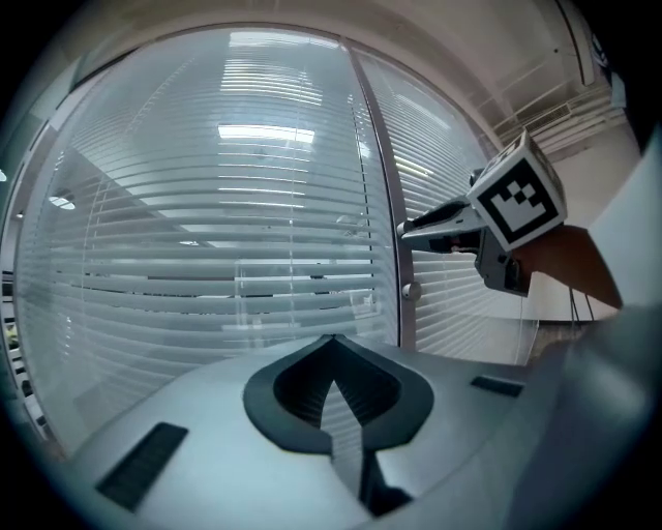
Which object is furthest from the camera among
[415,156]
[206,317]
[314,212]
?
[415,156]

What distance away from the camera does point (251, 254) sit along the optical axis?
0.192 meters

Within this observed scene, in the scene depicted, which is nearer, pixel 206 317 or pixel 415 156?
pixel 206 317

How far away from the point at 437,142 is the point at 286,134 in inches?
20.79

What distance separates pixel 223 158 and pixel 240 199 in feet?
0.267

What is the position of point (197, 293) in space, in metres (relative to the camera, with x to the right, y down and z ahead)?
(-0.173, 0.040, 0.162)

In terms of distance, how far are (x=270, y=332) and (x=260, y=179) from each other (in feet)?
0.720

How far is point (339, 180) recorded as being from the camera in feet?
0.815

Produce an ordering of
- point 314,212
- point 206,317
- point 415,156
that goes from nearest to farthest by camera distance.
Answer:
point 206,317
point 314,212
point 415,156

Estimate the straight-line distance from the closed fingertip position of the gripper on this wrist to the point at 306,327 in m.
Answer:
0.112

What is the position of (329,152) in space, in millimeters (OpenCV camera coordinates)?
(-4, -199, 248)

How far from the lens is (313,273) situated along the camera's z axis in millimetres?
218

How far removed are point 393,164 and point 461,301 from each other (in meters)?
0.392

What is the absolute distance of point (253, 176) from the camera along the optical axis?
202mm

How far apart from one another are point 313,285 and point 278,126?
11.27 inches

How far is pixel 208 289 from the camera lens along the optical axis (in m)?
0.168

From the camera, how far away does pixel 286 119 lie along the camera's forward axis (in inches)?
8.93

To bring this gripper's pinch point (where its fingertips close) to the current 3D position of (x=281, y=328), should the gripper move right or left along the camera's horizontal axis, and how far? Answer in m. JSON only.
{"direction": "left", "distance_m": 0.075}

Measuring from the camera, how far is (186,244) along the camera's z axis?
0.163 metres

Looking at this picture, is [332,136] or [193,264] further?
[332,136]

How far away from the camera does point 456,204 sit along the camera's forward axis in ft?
0.591

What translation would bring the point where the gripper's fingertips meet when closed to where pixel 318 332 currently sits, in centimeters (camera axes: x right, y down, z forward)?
(-2.7, 4.7, 10.1)

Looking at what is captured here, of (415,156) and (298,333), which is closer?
(298,333)

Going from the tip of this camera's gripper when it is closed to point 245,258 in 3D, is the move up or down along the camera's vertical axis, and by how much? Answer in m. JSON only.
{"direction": "up", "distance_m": 0.059}

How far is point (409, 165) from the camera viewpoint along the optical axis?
0.319 m

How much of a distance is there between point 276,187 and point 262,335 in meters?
0.210

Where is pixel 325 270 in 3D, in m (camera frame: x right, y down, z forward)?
(-0.009, 0.012, 0.223)
